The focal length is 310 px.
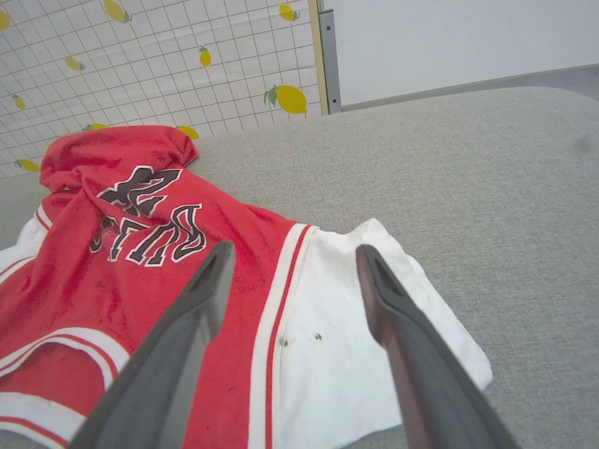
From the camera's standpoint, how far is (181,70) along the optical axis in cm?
80.2

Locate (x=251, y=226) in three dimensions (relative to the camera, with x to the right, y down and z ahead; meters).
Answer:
(-0.037, 0.002, 0.238)

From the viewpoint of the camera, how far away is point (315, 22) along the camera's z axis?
0.739m

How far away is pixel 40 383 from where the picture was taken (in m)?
0.185

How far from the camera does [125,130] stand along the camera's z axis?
0.311 metres

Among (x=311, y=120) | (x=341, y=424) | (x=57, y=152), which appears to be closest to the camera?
(x=341, y=424)

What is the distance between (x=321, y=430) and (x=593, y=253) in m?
0.210

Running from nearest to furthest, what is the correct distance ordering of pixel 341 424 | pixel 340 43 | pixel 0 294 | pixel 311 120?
pixel 341 424 < pixel 0 294 < pixel 311 120 < pixel 340 43

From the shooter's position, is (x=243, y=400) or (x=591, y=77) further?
(x=591, y=77)

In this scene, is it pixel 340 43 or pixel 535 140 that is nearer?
pixel 535 140

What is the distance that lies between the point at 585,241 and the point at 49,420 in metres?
0.366

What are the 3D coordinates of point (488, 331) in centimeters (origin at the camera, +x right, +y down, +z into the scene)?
(10.7, 6.1, 17.8)

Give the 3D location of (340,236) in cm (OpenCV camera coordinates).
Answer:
(2.9, 0.8, 22.1)

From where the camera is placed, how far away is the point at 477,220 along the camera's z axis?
23.4 centimetres

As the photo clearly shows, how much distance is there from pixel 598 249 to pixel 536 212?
1.70 inches

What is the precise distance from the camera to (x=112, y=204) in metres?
0.265

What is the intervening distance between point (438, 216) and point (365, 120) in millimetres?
189

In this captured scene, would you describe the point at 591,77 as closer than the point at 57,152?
No

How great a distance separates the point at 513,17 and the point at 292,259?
114.6cm

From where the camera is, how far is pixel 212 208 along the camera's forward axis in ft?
0.837

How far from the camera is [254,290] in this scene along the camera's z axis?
0.678ft

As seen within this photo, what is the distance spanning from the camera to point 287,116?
898 mm

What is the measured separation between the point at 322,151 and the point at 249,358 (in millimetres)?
228
